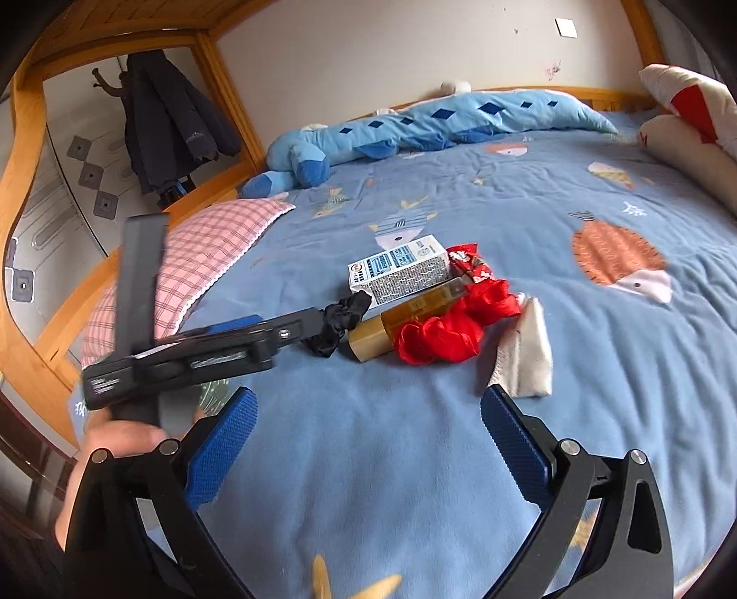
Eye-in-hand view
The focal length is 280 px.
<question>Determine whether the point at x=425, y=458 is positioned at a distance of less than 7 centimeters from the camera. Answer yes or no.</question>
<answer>no</answer>
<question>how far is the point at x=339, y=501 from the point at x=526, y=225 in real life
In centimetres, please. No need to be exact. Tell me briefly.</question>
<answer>Best guess: 40 centimeters.</answer>
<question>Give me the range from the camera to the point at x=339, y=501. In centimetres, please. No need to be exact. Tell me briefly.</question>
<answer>17 centimeters or so.</answer>
